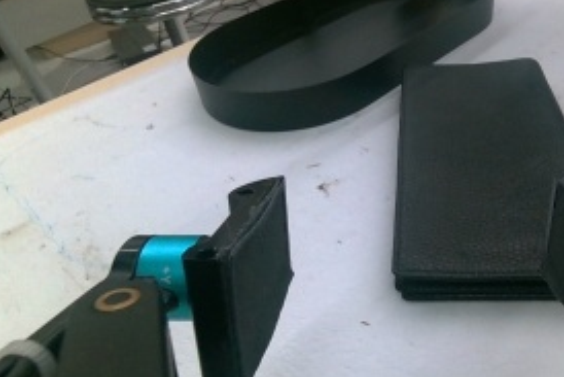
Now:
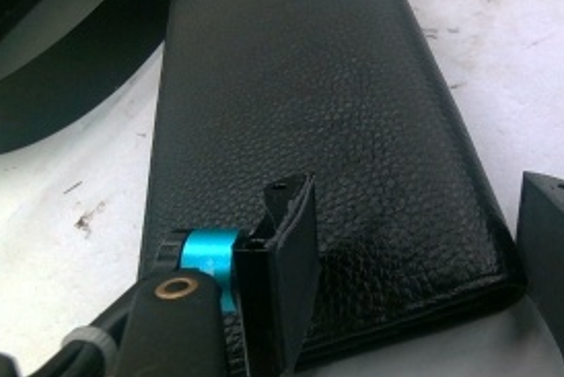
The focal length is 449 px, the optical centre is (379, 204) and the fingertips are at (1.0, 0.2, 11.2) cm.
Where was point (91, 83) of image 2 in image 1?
[323, 109]
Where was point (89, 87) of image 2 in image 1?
[322, 111]
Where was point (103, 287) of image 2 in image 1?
[341, 226]
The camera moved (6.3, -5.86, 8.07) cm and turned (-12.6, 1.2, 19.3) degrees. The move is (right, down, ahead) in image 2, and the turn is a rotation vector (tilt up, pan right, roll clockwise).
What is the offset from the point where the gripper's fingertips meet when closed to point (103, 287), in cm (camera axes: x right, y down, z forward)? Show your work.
Same point in image 1: (341, 226)
Lens distortion: small
With the camera's turn undone = (341, 226) rotated by (12.6, -1.2, -19.3) degrees = (324, 142)
Parallax in x = 324 - 103 = 221 px
Pixels from centre = 324 - 379 = -55 px
Depth = (focal length · move right - pixels from centre · move ahead) / parallax = (449 · 6.3 - (-55) · 8.07) / 221 = (2828.7 - (-443.85)) / 221 = 3272.55 / 221 = 14.8 cm
Right of the camera = (x - centre x) · depth / focal length = (103 - 379) · 14.8 / 449 = -9.1 cm
Down from the camera = (y - centre y) · depth / focal length = (287 - 204) · 14.8 / 449 = 2.7 cm
Offset = (right, down, depth) - fingertips = (-9.1, 2.7, 14.8) - (1.0, 0.2, 11.2) = (-10.1, 2.5, 3.6) cm
Would closing now pinch that exact spot? no
